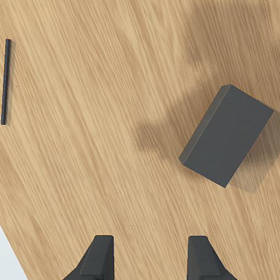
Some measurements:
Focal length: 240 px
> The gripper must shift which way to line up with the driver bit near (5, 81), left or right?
Left, that's it.
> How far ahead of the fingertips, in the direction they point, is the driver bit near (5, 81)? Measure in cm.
11.3 cm along the approach axis.
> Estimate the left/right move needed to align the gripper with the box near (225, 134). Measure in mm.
Roughly 56 mm to the right for the box near (225, 134).
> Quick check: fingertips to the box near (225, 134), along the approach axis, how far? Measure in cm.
9.7 cm.
